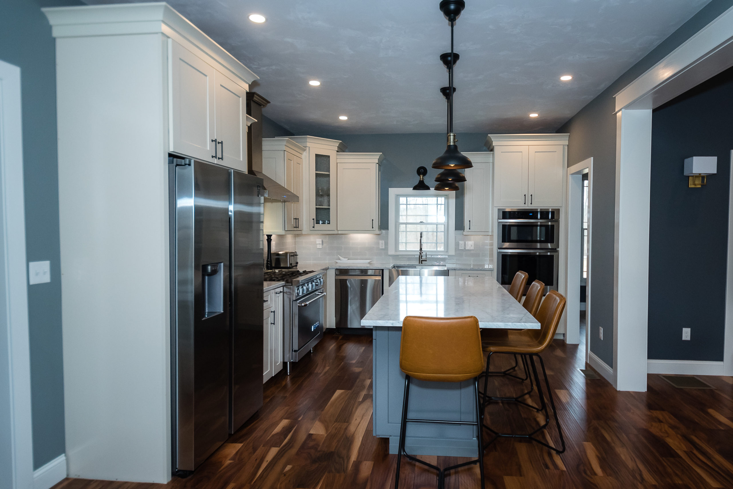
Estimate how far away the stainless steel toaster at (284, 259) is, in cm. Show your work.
Edges: (271, 258), (297, 258)
True size ≈ 31.8 cm
Size in the image = 297 − 271 = 26 px
Focal length ≈ 430 px
Distance from the camera = focal length × true size ÷ size in the image = 430 × 31.8 ÷ 26 = 525.9 cm
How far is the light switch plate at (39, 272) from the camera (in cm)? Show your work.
Edges: (39, 261), (39, 283)
True size ≈ 11.4 cm
Size in the image = 283 − 261 = 22 px
Distance from the camera = focal length × true size ÷ size in the image = 430 × 11.4 ÷ 22 = 222.8 cm
